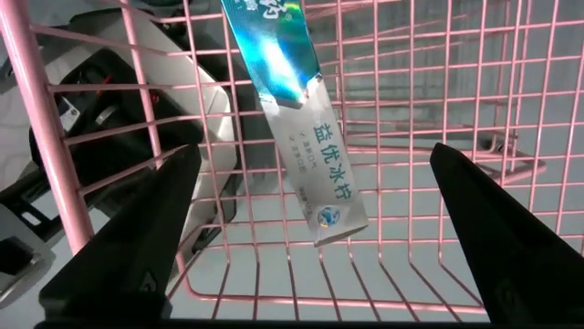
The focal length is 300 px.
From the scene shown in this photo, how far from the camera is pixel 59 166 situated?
0.114 metres

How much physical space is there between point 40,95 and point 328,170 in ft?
0.450

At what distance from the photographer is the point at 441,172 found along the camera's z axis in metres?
0.132

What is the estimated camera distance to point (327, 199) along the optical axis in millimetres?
184

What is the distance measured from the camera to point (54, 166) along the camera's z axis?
4.44 inches

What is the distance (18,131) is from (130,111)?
0.847 feet

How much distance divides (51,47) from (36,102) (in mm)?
701

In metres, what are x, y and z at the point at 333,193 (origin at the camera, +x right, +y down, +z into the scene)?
(0.027, 0.017, 0.183)

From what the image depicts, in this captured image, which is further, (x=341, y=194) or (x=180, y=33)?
(x=180, y=33)

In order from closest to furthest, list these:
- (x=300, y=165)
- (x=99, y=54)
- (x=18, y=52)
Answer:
(x=18, y=52) → (x=300, y=165) → (x=99, y=54)

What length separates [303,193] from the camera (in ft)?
0.604

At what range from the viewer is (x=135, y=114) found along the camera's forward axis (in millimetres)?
699

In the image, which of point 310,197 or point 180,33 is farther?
point 180,33

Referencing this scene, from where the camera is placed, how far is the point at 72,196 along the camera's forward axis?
118 millimetres

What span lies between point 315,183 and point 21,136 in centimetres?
82.2

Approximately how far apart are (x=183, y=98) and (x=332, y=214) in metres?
0.555

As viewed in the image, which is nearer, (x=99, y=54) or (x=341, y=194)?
(x=341, y=194)

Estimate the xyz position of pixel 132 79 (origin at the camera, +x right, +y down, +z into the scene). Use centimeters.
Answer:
(-34.3, -19.0, 66.2)

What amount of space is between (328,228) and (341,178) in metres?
0.033

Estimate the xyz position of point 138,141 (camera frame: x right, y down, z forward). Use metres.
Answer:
(-0.362, -0.058, 0.726)

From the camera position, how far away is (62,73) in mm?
645

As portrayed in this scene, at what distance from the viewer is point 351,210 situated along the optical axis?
0.615 feet

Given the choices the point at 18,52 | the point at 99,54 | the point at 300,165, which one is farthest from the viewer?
the point at 99,54
